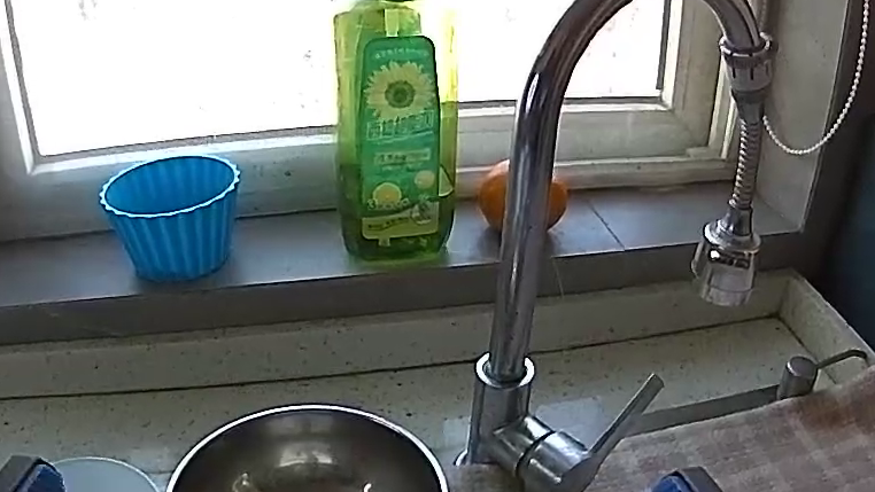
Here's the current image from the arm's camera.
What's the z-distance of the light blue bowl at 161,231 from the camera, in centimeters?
Its depth is about 51.6 cm.
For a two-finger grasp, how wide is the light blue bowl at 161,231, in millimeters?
Looks like 97 mm.
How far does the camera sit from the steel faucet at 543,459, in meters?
Looks like 0.394 m.
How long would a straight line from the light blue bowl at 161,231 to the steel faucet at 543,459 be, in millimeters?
Somewhere around 315 mm.
